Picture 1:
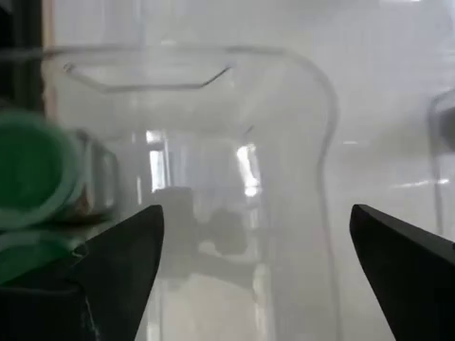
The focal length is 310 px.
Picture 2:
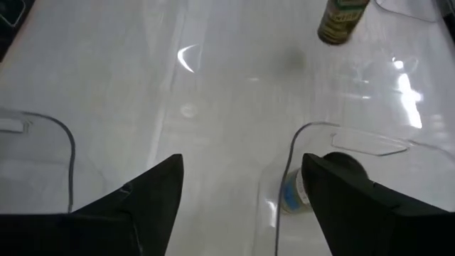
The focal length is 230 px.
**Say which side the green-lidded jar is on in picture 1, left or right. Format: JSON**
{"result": "left"}

